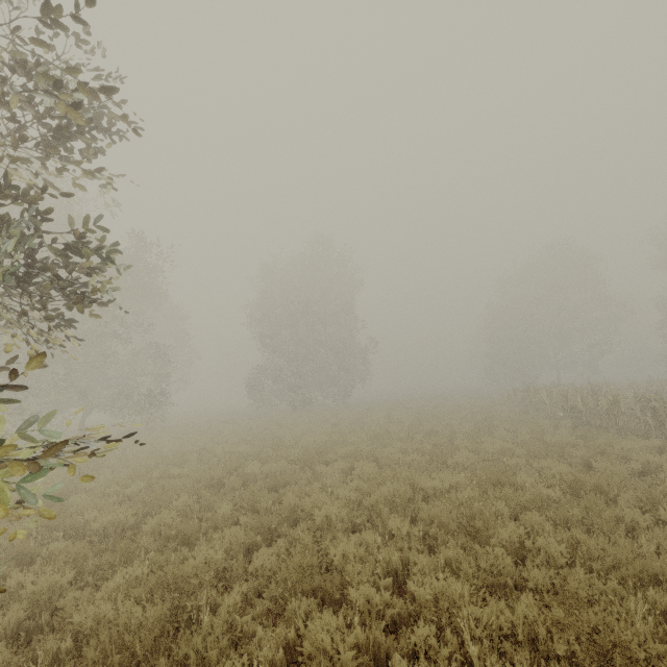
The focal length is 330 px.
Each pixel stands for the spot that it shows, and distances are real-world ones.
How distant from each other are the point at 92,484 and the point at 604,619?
12.3m

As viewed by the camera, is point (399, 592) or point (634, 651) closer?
point (634, 651)

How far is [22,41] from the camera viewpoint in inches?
121

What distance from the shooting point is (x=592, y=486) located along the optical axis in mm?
6695

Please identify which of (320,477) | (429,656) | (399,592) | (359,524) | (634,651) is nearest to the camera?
(634,651)

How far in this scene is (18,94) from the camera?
3.09 meters

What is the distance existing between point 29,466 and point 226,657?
9.81 ft

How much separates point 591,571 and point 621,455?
6.75m

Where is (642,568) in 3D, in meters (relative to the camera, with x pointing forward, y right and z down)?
(4.09, 3.79, 2.88)

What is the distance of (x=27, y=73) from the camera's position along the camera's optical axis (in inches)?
143

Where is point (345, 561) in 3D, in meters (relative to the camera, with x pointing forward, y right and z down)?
(4.91, 0.18, 3.35)

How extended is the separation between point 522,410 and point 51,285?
22794 mm

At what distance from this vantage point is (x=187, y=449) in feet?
49.3

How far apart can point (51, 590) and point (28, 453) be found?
13.7 ft

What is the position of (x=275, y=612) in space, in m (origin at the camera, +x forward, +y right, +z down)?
(4.26, -0.74, 3.56)

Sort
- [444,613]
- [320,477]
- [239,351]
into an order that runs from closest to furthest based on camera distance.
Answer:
[444,613] < [320,477] < [239,351]

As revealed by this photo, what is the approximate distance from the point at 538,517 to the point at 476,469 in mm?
3472

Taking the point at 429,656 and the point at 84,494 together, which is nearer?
the point at 429,656

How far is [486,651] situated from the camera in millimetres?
3359

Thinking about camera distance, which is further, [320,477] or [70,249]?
[320,477]

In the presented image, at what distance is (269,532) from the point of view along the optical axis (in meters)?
6.52
